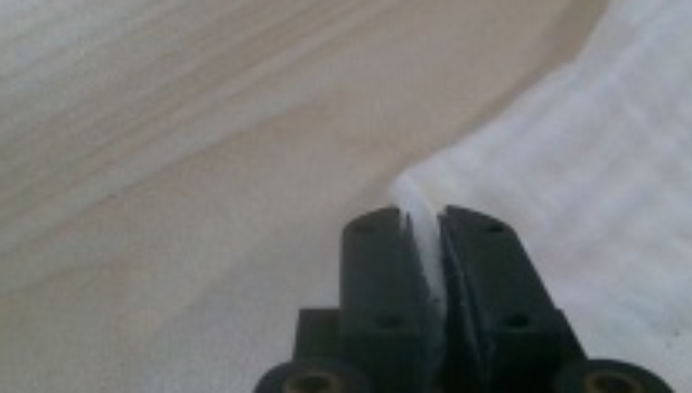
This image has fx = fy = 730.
With the spot at [633, 330] set to zero depth, the spot at [451, 162] sits at 2.2 cm.
With the spot at [347, 256] set to zero depth, the spot at [260, 45] sits at 5.4 cm.
The spot at [132, 28] has a depth from the camera of 14.1 cm.
The distance between the camera and the spot at [58, 48] comes out to 13.7 cm.
By my estimate, the spot at [337, 209] is 12.5 cm from the camera.
The actual distance between the spot at [347, 256] and the spot at [451, 162] is close to 3.7 cm.
